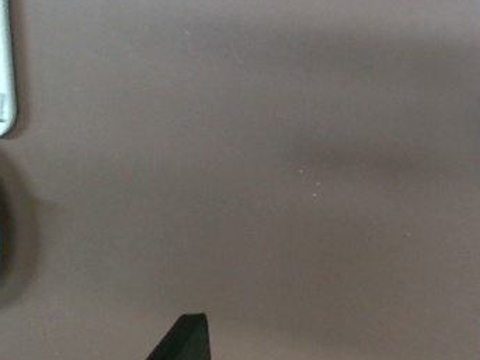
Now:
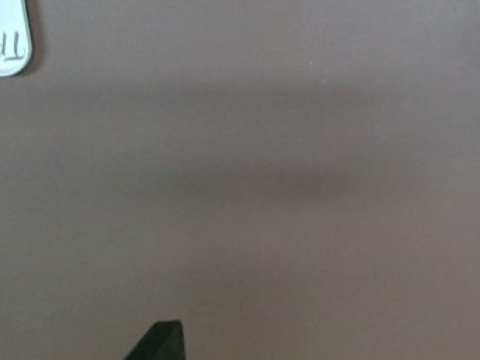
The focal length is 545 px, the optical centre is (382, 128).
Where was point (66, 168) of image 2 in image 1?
[41, 241]
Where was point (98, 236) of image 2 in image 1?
[67, 318]
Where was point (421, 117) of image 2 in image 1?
[424, 256]
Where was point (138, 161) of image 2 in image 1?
[110, 248]
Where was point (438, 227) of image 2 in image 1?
out of view
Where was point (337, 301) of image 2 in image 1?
out of view
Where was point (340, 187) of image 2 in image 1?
[321, 318]
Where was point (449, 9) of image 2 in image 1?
[472, 133]
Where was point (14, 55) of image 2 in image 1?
out of view
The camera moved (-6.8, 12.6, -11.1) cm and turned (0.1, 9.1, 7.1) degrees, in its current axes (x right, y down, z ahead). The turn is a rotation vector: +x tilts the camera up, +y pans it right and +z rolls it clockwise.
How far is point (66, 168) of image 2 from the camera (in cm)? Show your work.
Match in image 1: (41, 241)
Lens distortion: small
With the camera's turn undone = (41, 241) rotated by (-0.1, -9.1, -7.1) degrees = (-74, 308)
Disparity in x = -74 - 66 = -140 px
Pixels from centre = -74 - 382 = -456 px
Depth = (focal length * move right - pixels from centre * move ahead) / disparity = (545 * (-6.8) - (-456) * (-11.1)) / (-140) = (-3706 - 5061.6) / (-140) = -8767.6 / (-140) = 62.6 cm
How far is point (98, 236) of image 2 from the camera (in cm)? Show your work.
Match in image 1: (67, 318)
Lens distortion: small
With the camera's turn undone = (67, 318) rotated by (-0.1, -9.1, -7.1) degrees = (-31, 388)
Disparity in y = 388 - 236 = 152 px
Pixels from centre = 388 - 128 = 260 px
Depth = (focal length * move down - pixels from centre * move ahead) / disparity = (545 * 12.6 - 260 * (-11.1)) / 152 = (6867 - (-2886)) / 152 = 9753 / 152 = 64.2 cm
